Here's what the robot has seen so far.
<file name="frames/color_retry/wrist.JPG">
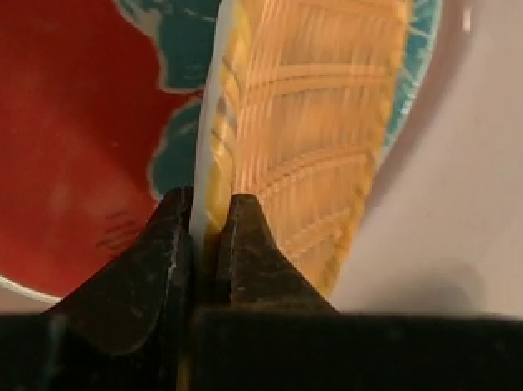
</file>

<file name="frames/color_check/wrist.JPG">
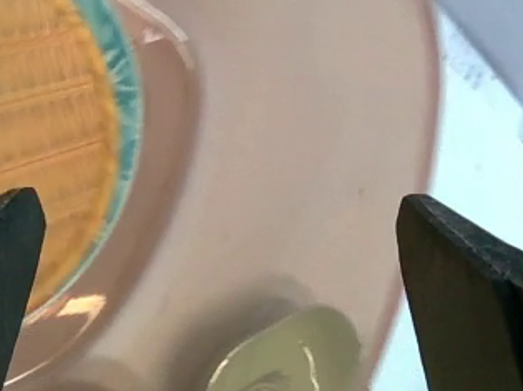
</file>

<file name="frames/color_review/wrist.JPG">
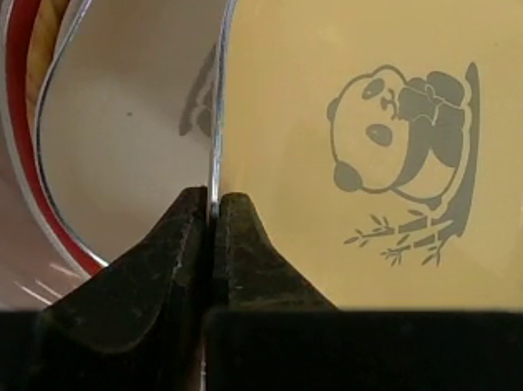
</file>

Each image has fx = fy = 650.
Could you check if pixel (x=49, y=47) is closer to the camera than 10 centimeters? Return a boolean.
False
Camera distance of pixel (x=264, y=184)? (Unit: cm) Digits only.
18.2
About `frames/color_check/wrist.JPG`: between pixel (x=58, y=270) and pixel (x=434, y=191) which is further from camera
pixel (x=434, y=191)
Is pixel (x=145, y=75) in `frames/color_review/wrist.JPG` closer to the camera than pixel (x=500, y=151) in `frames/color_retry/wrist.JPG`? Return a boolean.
True
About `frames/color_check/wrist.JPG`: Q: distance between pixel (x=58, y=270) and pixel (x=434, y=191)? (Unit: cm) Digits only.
37.8
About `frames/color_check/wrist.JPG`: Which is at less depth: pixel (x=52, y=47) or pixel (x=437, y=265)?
pixel (x=437, y=265)
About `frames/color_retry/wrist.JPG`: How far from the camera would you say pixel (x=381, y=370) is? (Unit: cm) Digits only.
3.4
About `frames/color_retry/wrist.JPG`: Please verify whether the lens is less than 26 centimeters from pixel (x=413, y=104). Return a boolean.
False
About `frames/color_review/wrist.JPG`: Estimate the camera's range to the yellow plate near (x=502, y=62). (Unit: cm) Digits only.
20.2
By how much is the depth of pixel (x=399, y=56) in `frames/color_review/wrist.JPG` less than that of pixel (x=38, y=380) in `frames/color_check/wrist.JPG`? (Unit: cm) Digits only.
15.7
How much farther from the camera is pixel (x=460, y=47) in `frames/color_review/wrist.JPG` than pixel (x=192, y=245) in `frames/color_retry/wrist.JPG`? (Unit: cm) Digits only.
8.7
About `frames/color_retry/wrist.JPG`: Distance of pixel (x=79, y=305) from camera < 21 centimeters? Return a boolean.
True
